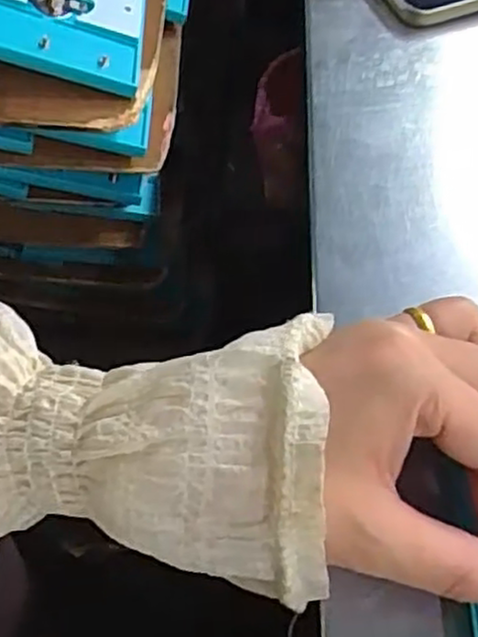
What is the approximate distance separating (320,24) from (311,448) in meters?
0.272

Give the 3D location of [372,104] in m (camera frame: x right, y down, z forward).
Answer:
(0.067, -0.108, 0.347)

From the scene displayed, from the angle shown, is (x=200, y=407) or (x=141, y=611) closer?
(x=200, y=407)

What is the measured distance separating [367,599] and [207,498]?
3.06 inches

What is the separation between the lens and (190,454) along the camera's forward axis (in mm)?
204

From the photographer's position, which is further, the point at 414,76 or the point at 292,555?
the point at 414,76

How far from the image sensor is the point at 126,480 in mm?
209

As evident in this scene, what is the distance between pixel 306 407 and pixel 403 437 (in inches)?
1.22

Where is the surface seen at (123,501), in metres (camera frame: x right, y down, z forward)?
(-0.034, 0.053, 0.210)

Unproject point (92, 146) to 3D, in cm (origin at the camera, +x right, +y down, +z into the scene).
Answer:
(-8.1, -9.6, 38.5)

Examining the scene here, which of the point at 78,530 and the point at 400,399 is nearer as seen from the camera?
the point at 400,399

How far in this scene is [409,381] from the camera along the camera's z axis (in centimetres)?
20.4

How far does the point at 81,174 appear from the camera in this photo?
16.15 inches

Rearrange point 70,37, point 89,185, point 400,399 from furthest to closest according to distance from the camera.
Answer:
point 89,185 → point 70,37 → point 400,399

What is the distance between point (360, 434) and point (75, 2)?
0.275 m

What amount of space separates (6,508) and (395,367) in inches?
5.49

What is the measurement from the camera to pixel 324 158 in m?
0.334

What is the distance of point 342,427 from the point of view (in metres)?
0.204

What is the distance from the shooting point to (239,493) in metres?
0.204

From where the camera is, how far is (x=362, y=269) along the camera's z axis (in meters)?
0.305

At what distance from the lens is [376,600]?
0.245 metres

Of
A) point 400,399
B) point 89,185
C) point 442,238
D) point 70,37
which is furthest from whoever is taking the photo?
point 89,185

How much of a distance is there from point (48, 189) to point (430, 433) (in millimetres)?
290
